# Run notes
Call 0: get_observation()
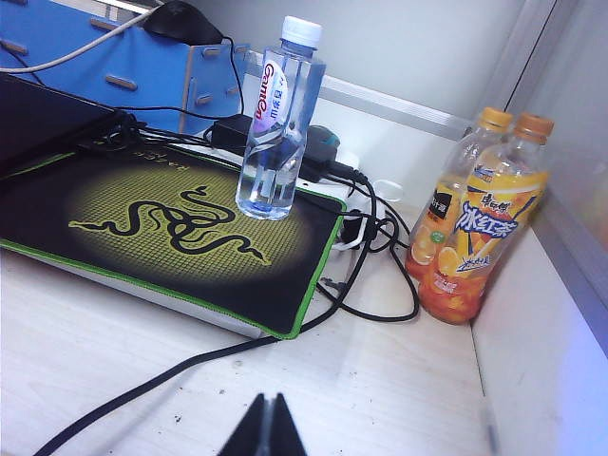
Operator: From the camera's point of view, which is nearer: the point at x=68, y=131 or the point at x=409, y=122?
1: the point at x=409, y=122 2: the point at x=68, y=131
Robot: 2
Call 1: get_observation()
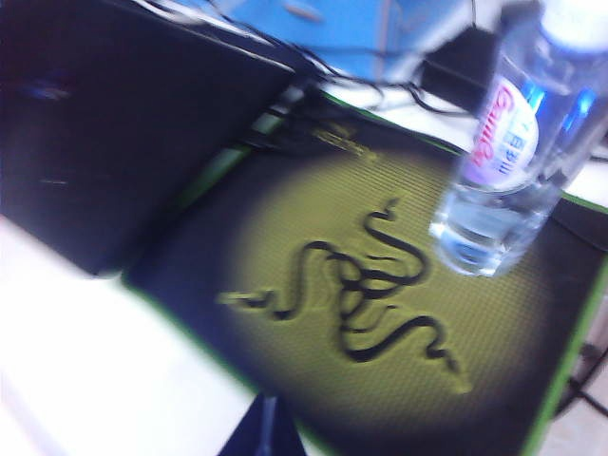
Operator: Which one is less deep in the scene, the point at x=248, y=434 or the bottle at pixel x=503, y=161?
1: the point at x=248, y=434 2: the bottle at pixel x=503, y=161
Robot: 1
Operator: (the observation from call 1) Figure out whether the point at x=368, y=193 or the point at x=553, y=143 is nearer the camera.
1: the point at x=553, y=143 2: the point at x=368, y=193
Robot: 1
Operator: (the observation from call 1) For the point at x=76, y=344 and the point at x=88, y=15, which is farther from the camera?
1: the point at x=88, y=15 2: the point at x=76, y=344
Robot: 1
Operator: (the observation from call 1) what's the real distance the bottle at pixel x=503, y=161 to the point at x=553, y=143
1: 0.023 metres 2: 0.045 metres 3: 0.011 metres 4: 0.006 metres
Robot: 1
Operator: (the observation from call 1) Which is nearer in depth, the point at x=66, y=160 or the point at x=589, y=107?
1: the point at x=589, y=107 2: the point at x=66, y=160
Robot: 1
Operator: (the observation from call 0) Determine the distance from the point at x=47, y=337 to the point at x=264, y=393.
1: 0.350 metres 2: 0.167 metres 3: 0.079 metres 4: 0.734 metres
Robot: 2
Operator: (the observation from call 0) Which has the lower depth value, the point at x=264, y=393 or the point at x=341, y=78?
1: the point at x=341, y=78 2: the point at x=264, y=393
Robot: 2
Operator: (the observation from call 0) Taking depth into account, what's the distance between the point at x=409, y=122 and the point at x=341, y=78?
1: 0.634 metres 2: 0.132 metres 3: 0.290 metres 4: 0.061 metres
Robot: 2
